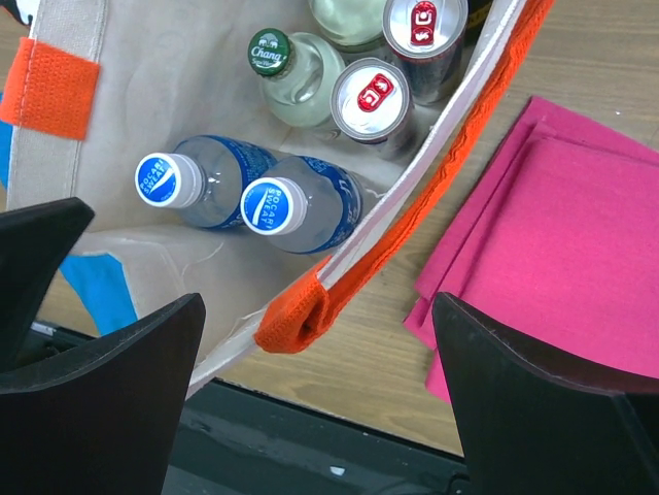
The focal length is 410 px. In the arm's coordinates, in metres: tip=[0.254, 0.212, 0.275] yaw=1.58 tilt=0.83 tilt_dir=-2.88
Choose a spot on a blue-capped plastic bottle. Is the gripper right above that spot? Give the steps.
Blue-capped plastic bottle: pixel (307, 203)
Going straight down, the gripper lands at: (328, 294)
Error right in the image: about -0.028 m
Error up in the image: about 0.039 m
Image right, in the arm's axes = (cos(yaw), sin(yaw)) = (cos(1.58), sin(1.58)) = (-0.009, 1.000)
Image up, in the arm's axes = (-sin(yaw), cos(yaw)) = (-1.000, -0.009)
Move = error right * image right + error up * image up = -0.028 * (-0.009, 1.000) + 0.039 * (-1.000, -0.009) = (-0.039, -0.028) m
New position = tip + move = (0.254, 0.212) + (-0.039, -0.028) = (0.215, 0.184) m
Length of the move = sqrt((-0.039)^2 + (-0.028)^2) = 0.048 m
Lined up (within 0.02 m)? 0.048 >= 0.02, so no
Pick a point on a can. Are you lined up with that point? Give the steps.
Can: pixel (424, 30)
Going straight down, the gripper lands at: (328, 294)
Error right in the image: about 0.033 m
Error up in the image: about 0.146 m
Image right, in the arm's axes = (cos(yaw), sin(yaw)) = (cos(1.58), sin(1.58)) = (-0.009, 1.000)
Image up, in the arm's axes = (-sin(yaw), cos(yaw)) = (-1.000, -0.009)
Move = error right * image right + error up * image up = 0.033 * (-0.009, 1.000) + 0.146 * (-1.000, -0.009) = (-0.146, 0.032) m
New position = tip + move = (0.254, 0.212) + (-0.146, 0.032) = (0.108, 0.244) m
Length of the move = sqrt((-0.146)^2 + 0.032^2) = 0.149 m
Lined up (within 0.02 m)? 0.149 >= 0.02, so no
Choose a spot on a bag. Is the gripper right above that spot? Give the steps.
Bag: pixel (115, 79)
Going straight down, the gripper lands at: (328, 294)
Error right in the image: about -0.121 m
Error up in the image: about 0.104 m
Image right, in the arm's axes = (cos(yaw), sin(yaw)) = (cos(1.58), sin(1.58)) = (-0.009, 1.000)
Image up, in the arm's axes = (-sin(yaw), cos(yaw)) = (-1.000, -0.009)
Move = error right * image right + error up * image up = -0.121 * (-0.009, 1.000) + 0.104 * (-1.000, -0.009) = (-0.103, -0.122) m
New position = tip + move = (0.254, 0.212) + (-0.103, -0.122) = (0.151, 0.090) m
Length of the move = sqrt((-0.103)^2 + (-0.122)^2) = 0.160 m
Lined up (within 0.02 m)? 0.160 >= 0.02, so no
